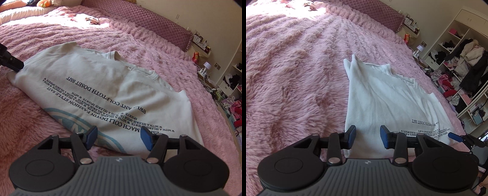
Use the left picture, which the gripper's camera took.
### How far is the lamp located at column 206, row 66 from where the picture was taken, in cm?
Depth: 106.5 cm.

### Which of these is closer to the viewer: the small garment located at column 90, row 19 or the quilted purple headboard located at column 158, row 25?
The closer one is the small garment.

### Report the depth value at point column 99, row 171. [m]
0.051 m or so.

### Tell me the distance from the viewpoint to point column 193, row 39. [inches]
That's 55.4 in.

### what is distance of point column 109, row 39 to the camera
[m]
0.653 m from the camera.

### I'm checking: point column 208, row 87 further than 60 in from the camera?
no

